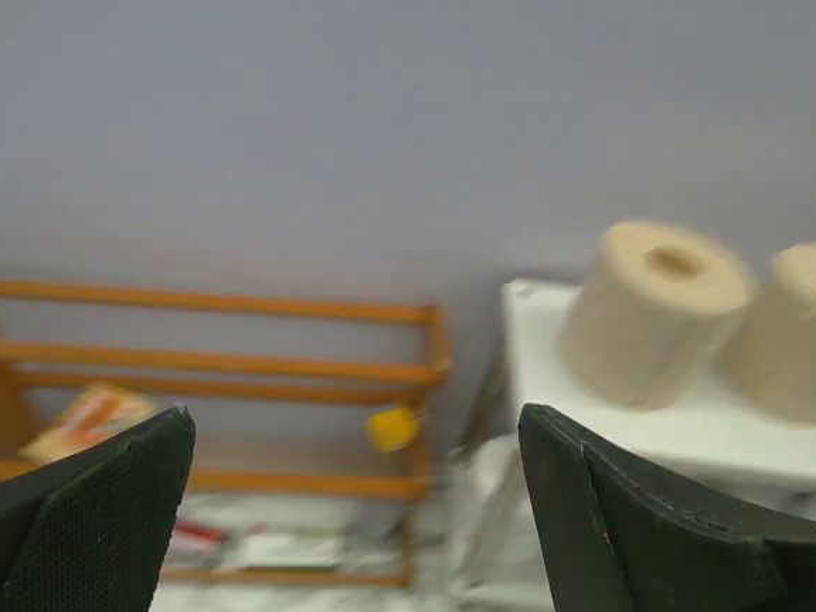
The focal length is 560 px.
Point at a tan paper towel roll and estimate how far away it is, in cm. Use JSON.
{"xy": [665, 296], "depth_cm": 37.9}
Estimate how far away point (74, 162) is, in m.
0.48
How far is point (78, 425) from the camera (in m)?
0.59
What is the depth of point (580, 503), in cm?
10.7
